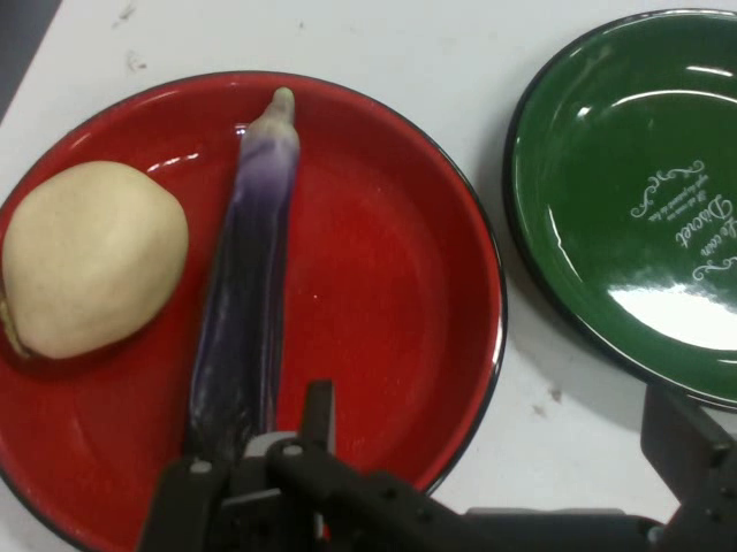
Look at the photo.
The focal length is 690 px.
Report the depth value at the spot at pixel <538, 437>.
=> 12.8in.
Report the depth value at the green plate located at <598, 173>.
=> 14.7in.
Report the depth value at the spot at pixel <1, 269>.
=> 12.0in.
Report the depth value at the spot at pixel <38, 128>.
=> 15.1in.
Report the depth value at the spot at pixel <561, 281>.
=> 12.9in.
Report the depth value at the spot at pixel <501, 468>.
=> 12.6in.
